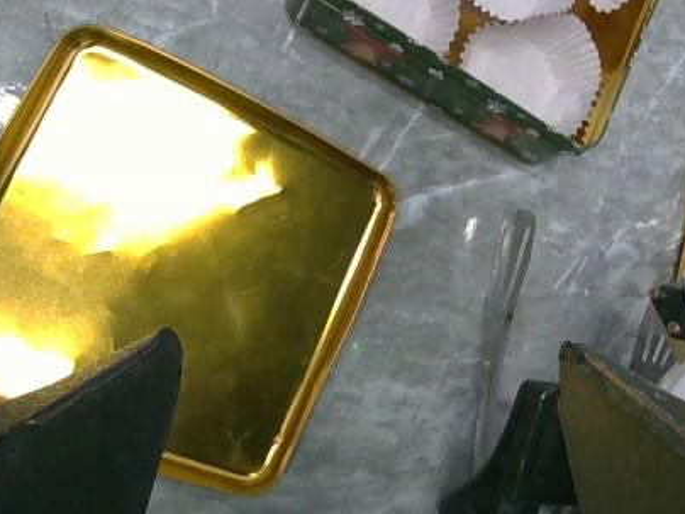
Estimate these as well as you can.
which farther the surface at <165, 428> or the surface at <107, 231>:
the surface at <107, 231>
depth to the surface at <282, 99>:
34 centimetres
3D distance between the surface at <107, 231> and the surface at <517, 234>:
22 centimetres
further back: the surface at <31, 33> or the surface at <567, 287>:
the surface at <567, 287>
